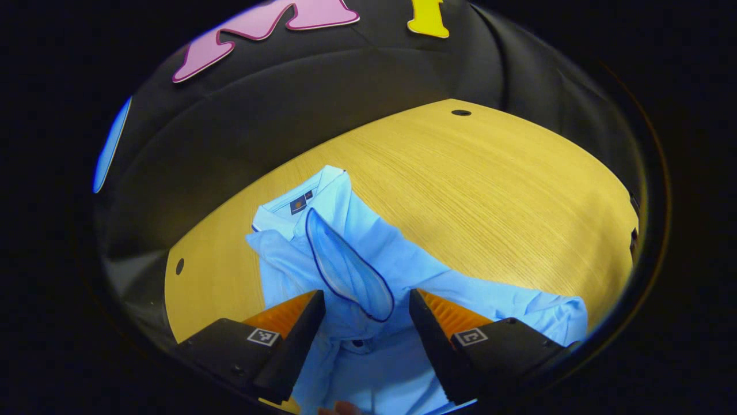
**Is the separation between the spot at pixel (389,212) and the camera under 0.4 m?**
Yes.

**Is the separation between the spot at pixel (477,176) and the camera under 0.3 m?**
Yes.

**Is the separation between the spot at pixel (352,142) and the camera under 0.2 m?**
No.

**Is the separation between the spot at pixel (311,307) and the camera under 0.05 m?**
No.

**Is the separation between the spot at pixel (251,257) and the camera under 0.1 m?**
No.

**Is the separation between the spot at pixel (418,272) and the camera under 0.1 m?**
No.

